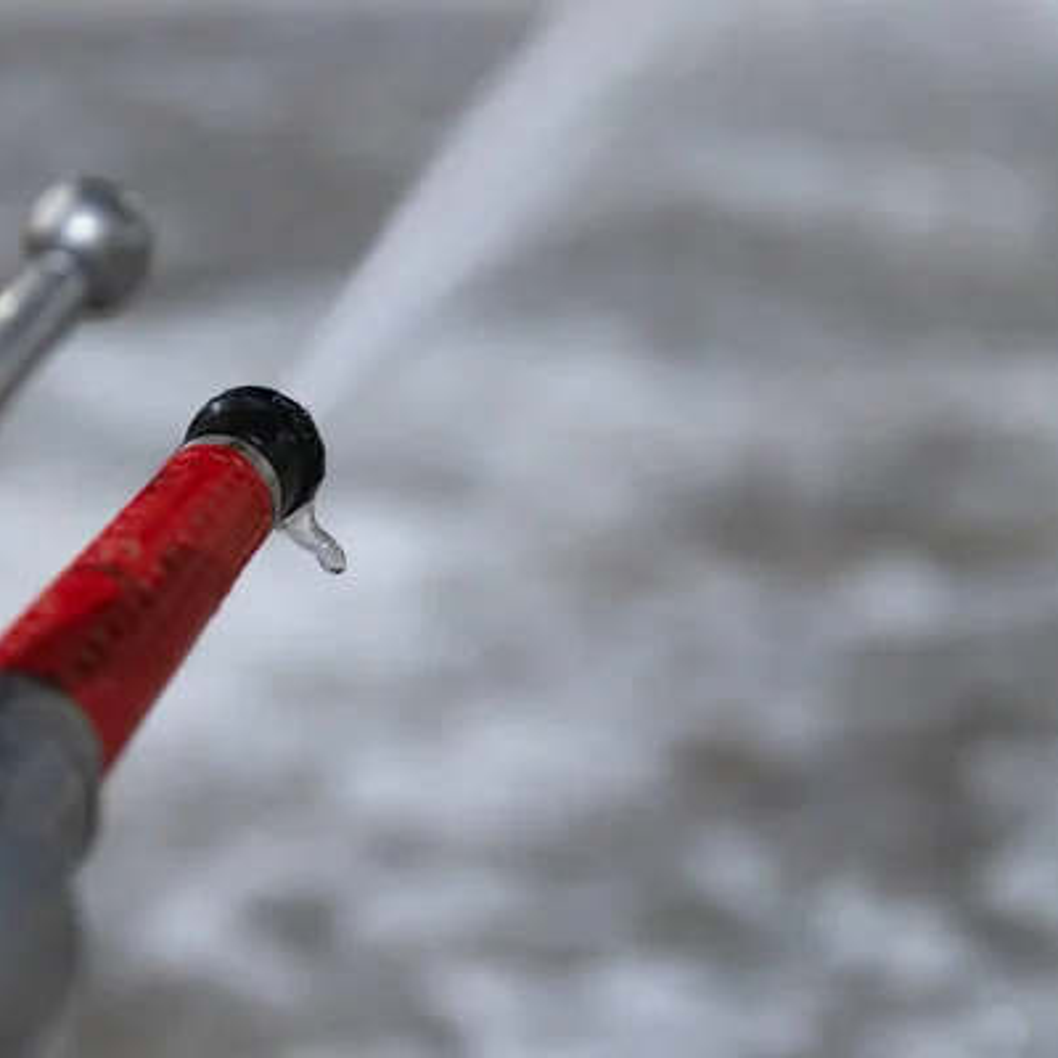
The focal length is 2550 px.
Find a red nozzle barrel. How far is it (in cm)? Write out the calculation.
Pixel: (165, 562)
Endpoints: (59, 689), (300, 406)
Apparent size = sqrt((300 - 59)^2 + (689 - 406)^2) = 372 px
Actual size ≈ 6.5 cm
Distance = focal length * actual size / apparent size = 2550 * 6.5 / 372 = 44.6 cm
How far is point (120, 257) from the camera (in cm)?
50.7
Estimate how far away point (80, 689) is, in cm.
41.8
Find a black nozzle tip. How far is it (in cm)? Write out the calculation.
Pixel: (271, 437)
Endpoints: (215, 398), (324, 480)
Apparent size = sqrt((324 - 215)^2 + (480 - 398)^2) = 136 px
Actual size ≈ 2.6 cm
Distance = focal length * actual size / apparent size = 2550 * 2.6 / 136 = 48.8 cm
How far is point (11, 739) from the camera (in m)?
0.397
